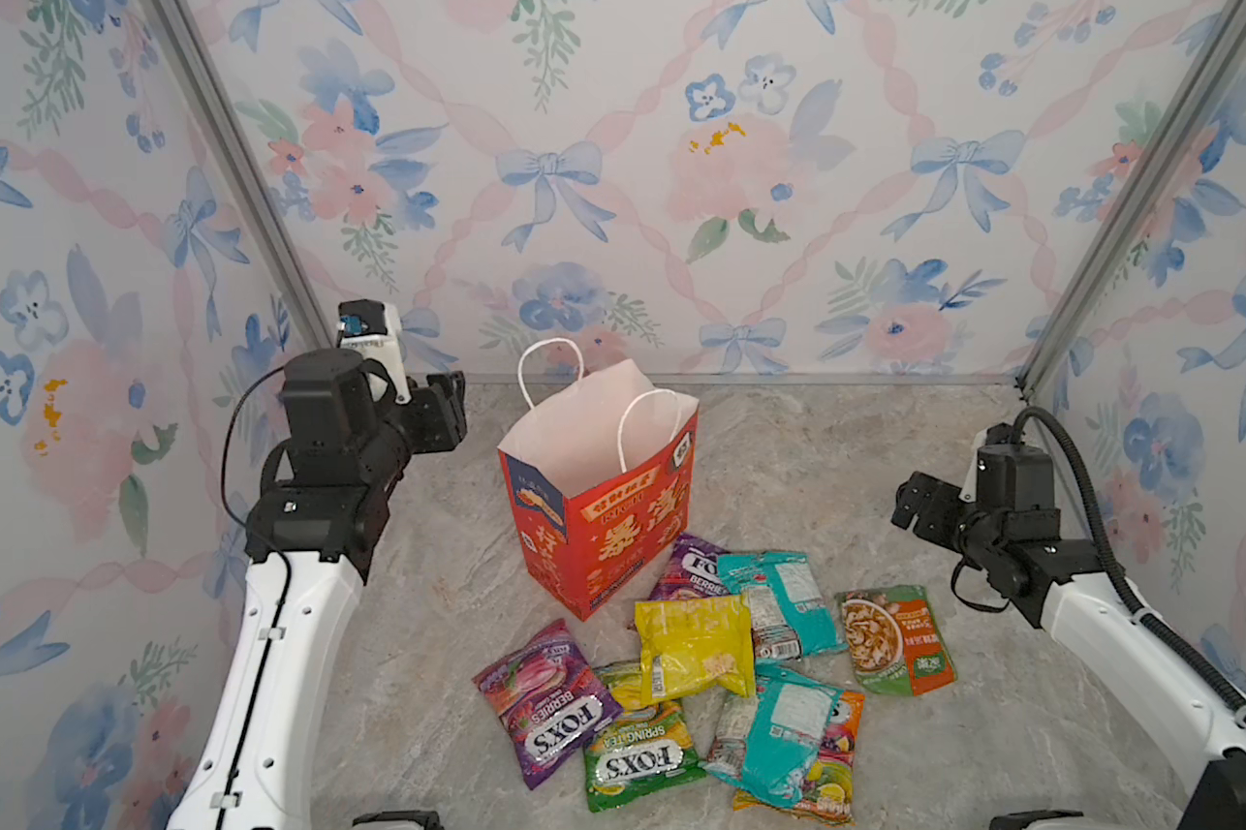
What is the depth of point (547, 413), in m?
0.847
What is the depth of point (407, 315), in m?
1.171
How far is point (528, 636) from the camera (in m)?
0.934
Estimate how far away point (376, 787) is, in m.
0.824
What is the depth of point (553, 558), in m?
0.871
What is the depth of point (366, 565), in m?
0.524
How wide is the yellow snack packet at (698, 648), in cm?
14.1
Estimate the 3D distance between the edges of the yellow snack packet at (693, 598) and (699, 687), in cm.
10.8
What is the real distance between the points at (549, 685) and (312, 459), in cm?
43.9
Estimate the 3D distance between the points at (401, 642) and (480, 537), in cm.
18.0
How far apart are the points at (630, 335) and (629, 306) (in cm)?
5.9
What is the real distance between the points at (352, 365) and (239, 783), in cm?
28.6
